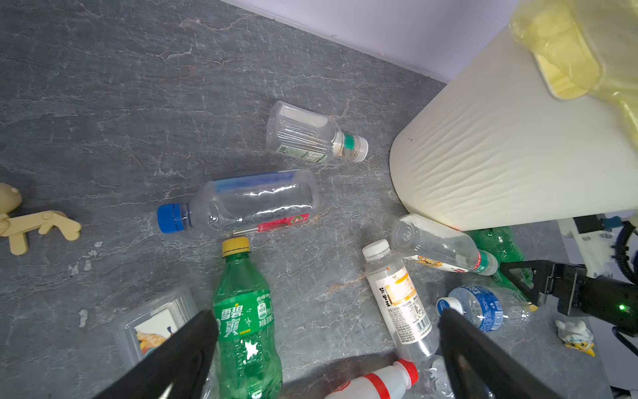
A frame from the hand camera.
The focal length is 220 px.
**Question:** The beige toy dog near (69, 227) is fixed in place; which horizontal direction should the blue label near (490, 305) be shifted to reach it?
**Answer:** left

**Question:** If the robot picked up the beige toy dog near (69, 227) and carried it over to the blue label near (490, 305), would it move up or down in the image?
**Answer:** down

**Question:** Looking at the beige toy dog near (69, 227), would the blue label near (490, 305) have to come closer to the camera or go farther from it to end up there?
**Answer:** closer

